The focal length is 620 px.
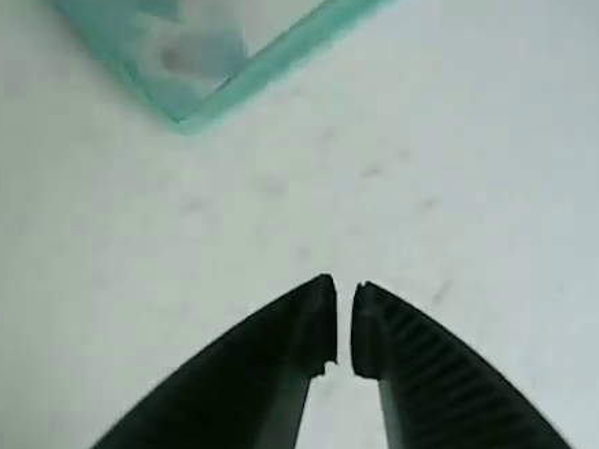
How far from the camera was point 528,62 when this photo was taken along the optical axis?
37.6 centimetres

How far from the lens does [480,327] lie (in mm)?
342

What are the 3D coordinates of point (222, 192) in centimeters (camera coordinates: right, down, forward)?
(-3.7, -1.6, 30.5)

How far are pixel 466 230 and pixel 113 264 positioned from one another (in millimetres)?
188

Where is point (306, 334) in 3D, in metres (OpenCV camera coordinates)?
(0.001, 0.021, 0.121)

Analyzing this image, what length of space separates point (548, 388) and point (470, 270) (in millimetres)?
86

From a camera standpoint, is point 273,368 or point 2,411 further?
point 2,411

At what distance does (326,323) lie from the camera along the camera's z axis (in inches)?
5.27

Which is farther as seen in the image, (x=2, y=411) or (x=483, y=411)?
(x=2, y=411)

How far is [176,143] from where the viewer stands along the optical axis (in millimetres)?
300

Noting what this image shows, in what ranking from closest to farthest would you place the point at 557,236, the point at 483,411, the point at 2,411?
the point at 483,411 < the point at 2,411 < the point at 557,236

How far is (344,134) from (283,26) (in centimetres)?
6.4

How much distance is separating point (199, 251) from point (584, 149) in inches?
9.98

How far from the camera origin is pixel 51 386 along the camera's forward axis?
0.887 feet

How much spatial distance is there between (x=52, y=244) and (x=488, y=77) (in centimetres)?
25.5

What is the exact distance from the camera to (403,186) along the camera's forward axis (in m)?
0.337

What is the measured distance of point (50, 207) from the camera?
0.280m

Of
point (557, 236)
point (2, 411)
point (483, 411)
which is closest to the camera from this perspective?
point (483, 411)

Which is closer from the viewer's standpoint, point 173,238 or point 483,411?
point 483,411

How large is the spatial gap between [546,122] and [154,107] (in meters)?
0.236

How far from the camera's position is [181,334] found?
0.950 ft

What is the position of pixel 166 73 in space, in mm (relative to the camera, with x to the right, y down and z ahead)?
(-62, -72, 300)

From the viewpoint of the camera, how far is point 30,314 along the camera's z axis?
0.893 feet
